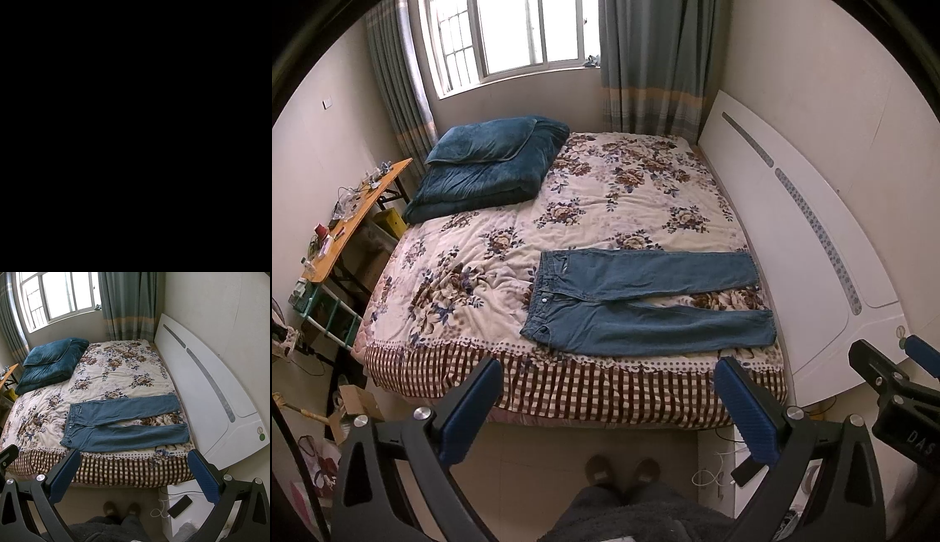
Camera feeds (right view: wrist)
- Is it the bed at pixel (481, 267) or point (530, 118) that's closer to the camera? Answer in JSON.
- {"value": "bed at pixel (481, 267)"}
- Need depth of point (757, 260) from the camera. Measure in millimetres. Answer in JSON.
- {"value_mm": 987}
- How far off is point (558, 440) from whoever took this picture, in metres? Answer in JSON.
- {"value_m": 0.975}
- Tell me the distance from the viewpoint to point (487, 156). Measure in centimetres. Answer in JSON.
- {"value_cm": 116.4}
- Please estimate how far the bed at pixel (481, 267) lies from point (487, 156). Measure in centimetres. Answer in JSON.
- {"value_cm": 68.0}
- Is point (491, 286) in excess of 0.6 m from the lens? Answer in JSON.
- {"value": true}
